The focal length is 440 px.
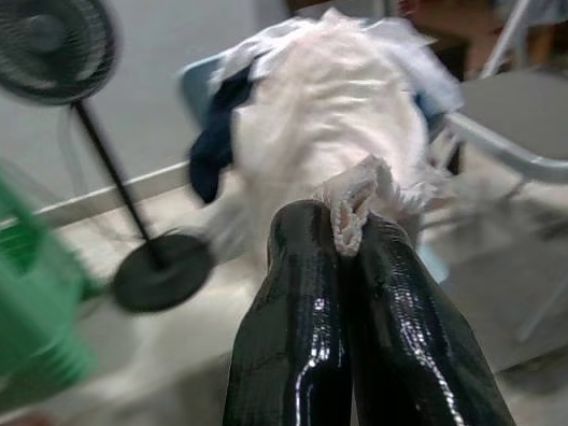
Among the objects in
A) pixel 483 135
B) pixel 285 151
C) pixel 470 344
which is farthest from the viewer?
pixel 483 135

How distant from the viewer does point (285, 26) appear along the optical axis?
0.671 m

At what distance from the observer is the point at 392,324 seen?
0.060 metres

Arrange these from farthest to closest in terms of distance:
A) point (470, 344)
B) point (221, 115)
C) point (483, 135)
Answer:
point (483, 135) > point (221, 115) > point (470, 344)

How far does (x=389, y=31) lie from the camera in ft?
1.822

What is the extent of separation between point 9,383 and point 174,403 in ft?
1.392

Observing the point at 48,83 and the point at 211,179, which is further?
the point at 48,83

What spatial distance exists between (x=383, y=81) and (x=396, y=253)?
0.457 m

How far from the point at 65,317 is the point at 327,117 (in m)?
0.899

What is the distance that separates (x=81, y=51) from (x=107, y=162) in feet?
0.948

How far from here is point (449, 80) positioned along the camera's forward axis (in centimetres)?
53.9

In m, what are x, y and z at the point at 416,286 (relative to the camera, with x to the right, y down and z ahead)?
(0.020, 0.011, 0.064)

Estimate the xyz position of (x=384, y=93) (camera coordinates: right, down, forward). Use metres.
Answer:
(0.111, -0.133, 0.473)

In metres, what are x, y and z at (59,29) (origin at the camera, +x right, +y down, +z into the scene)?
(-0.436, -0.357, 0.847)

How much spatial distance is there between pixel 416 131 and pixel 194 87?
44.8 centimetres

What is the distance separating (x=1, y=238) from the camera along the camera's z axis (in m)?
1.113

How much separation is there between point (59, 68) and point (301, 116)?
0.617 metres

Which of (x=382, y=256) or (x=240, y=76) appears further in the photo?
(x=240, y=76)

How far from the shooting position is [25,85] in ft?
2.808

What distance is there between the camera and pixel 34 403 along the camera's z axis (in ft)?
3.442

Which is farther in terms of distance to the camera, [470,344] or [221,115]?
[221,115]

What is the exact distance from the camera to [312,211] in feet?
0.267

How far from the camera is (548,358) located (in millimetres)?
900
